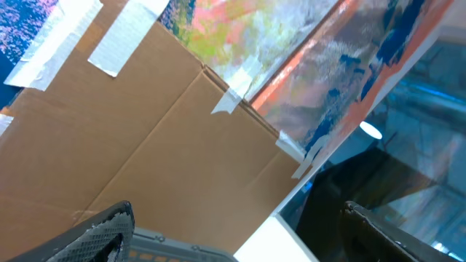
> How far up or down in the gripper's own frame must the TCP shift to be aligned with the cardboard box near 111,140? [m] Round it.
The up/down move of the end effector in its own frame that lines it up with the cardboard box near 111,140 is 0.15 m down.
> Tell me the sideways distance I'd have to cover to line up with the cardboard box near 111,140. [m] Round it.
The left-right offset of the cardboard box near 111,140 with respect to the end effector is 0.24 m to the left.
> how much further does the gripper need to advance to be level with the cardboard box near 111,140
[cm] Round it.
The forward offset of the cardboard box near 111,140 from the gripper's fingertips along the gripper's axis is 33 cm.
